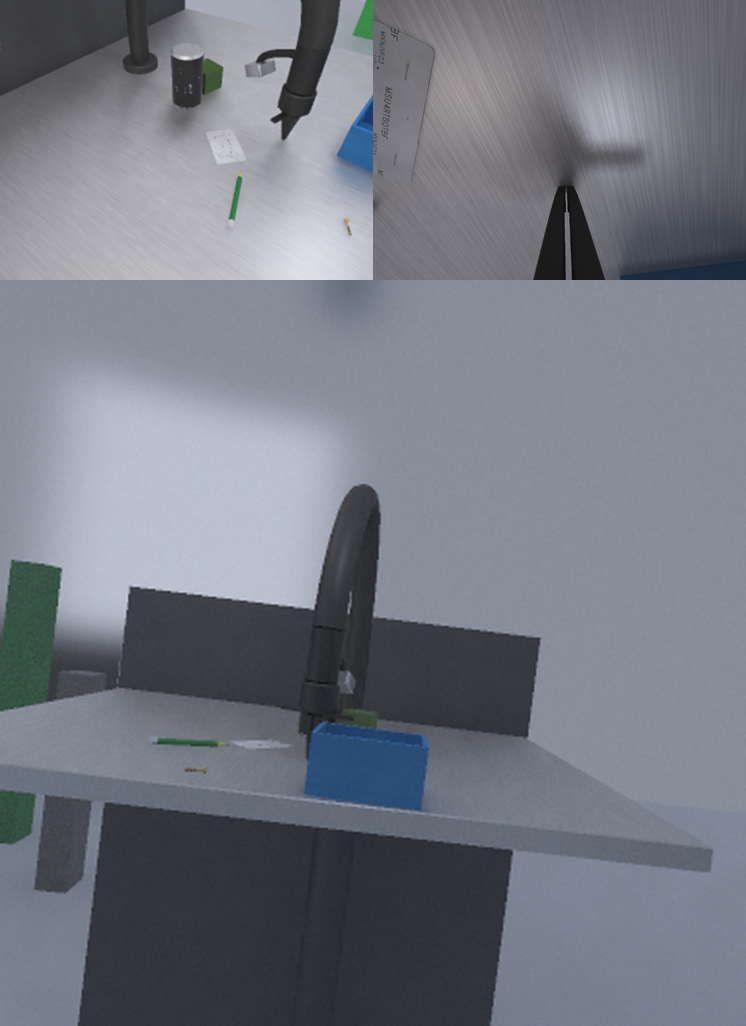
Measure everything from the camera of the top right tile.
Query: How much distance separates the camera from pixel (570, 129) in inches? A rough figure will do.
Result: Approximately 4 inches
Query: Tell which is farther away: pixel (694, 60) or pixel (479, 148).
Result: Pixel (479, 148)
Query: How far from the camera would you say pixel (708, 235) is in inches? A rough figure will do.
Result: Approximately 5 inches
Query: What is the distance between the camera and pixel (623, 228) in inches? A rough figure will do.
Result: Approximately 5 inches
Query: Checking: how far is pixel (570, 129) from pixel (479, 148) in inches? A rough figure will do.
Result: Approximately 2 inches
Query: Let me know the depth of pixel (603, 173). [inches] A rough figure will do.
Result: Approximately 5 inches
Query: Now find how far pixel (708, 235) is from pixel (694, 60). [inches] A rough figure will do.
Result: Approximately 5 inches
